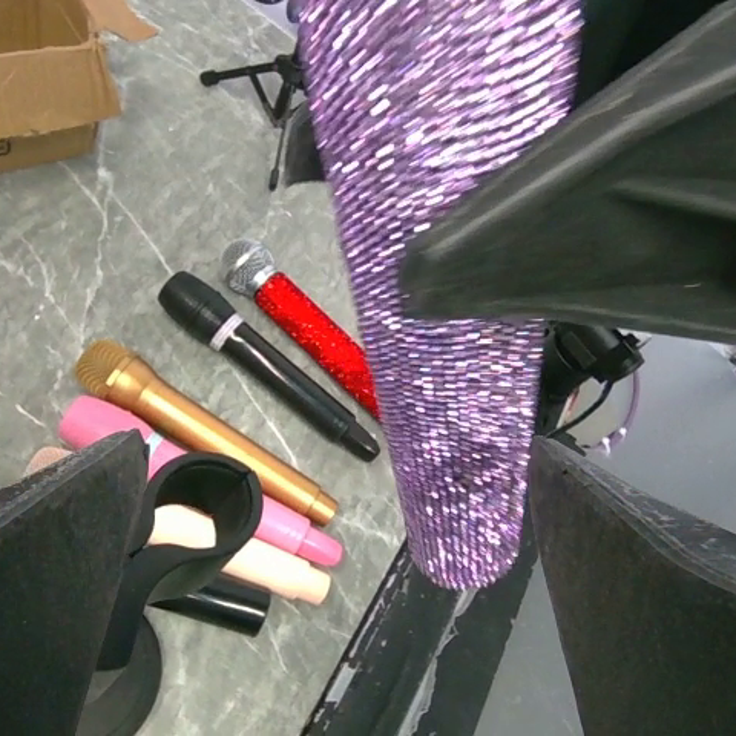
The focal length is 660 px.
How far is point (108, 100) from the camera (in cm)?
56.2
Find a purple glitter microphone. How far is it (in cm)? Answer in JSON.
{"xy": [442, 75], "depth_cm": 9.2}
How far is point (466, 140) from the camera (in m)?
0.10
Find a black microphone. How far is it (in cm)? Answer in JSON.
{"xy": [198, 307], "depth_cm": 56.8}
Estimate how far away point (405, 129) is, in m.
0.10
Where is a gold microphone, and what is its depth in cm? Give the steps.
Location: (117, 376)
Endpoints: (82, 353), (330, 518)
Size in the image = √((330 - 82)² + (518 - 353)²) = 298 px
Actual size ≈ 23.2 cm
Distance from the camera = focal length · actual size / size in the image = 660 · 23.2 / 298 = 51.4 cm
